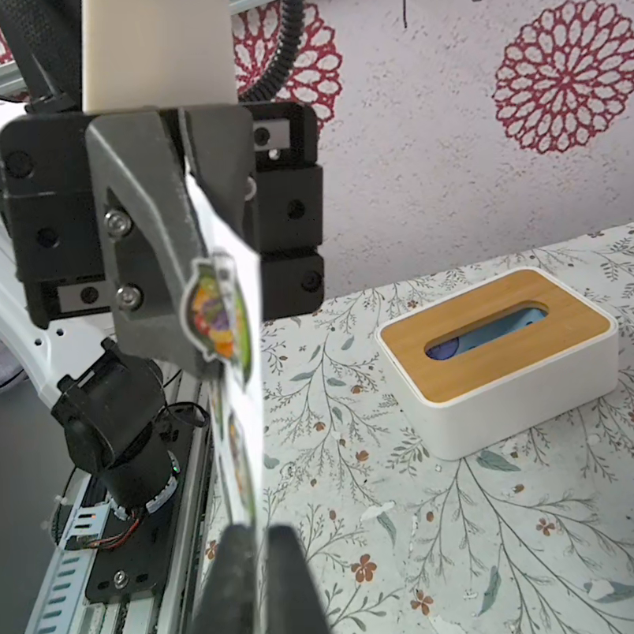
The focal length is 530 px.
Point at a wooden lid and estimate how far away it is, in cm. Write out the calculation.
Pixel: (497, 351)
Opposite edges: (403, 369), (574, 296)
Apparent size = sqrt((574 - 403)**2 + (369 - 296)**2) = 186 px
Physical size ~ 17.0 cm
Distance from the camera = focal length * physical size / apparent size = 530 * 17.0 / 186 = 48.4 cm
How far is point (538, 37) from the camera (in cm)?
62.7
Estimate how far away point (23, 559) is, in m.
0.505
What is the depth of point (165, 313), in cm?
14.2
